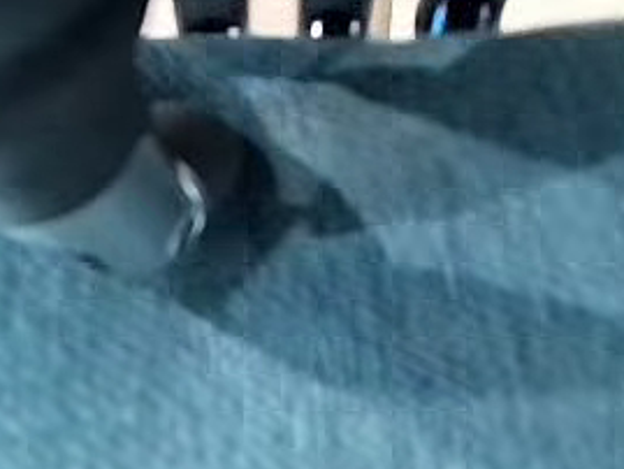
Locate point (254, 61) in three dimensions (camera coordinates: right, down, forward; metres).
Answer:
(-0.009, -0.026, 0.108)

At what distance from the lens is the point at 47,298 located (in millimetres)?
104

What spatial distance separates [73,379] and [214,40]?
0.176 feet

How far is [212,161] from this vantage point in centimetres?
10.0

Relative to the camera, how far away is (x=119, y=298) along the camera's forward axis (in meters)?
0.104

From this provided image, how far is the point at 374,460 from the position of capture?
0.325 feet

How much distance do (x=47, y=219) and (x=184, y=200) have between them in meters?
0.017

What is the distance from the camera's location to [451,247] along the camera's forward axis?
104 mm

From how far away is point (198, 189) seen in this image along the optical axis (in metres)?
0.096

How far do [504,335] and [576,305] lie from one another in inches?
0.42

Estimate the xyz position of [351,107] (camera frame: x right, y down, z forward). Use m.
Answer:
(0.006, -0.019, 0.107)

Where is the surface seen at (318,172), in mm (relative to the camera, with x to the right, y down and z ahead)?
(1, -9, 106)

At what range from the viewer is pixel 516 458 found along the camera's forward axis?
0.099m

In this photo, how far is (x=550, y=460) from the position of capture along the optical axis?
0.323ft

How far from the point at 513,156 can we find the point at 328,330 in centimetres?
3.7

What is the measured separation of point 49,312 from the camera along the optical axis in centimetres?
10.4

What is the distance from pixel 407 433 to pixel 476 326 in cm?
1.7
